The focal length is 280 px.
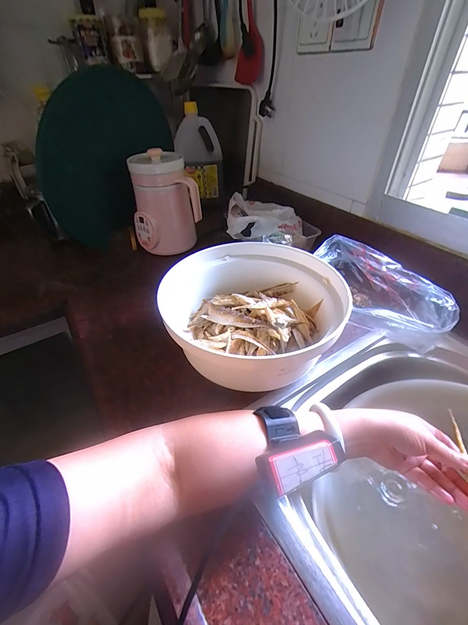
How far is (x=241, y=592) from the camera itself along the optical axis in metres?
0.23

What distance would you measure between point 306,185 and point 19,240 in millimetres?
845

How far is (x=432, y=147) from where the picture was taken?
0.60 meters

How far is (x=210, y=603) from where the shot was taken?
0.23m

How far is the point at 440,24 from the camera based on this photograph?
39.2 cm

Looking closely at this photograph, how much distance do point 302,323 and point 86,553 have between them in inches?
12.51

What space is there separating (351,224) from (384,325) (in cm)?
27.2

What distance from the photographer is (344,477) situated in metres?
0.37

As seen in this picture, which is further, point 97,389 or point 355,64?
point 355,64

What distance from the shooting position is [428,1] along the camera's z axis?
1.284 feet

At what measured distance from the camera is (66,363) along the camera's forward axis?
0.61 meters

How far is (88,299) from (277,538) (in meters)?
0.47

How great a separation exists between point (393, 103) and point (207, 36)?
22.02 inches

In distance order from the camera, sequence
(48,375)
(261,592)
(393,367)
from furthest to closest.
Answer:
(48,375) > (393,367) > (261,592)

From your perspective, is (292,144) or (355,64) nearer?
(355,64)

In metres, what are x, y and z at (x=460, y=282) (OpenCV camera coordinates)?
(0.364, -0.047, 0.457)

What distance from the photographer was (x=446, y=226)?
47.2 cm

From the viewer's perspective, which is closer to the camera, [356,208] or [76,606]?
[76,606]

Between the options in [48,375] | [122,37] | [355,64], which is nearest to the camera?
[355,64]

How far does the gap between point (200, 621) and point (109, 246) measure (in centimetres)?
68.7

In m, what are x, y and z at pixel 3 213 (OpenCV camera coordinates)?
(-0.682, -0.291, 0.842)

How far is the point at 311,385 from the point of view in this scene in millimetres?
381

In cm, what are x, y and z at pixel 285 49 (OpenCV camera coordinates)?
(10.5, -53.5, 57.8)
